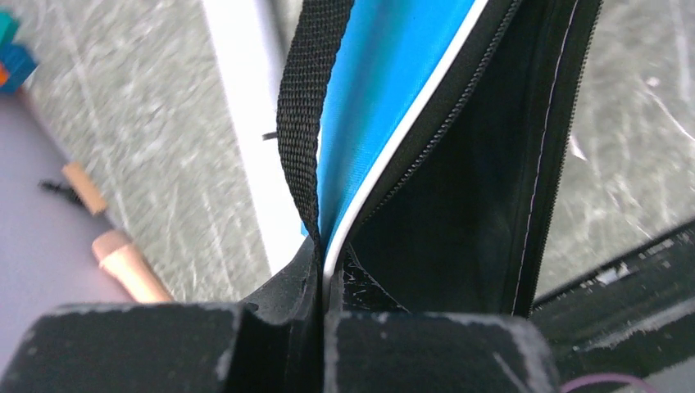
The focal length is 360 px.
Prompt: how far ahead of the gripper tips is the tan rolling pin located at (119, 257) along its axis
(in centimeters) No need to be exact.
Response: About 14 cm, forward only.

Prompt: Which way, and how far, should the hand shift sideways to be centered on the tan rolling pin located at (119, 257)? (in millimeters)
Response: From here, 290 mm to the left.

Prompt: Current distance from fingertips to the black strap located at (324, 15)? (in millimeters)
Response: It's 89 mm.

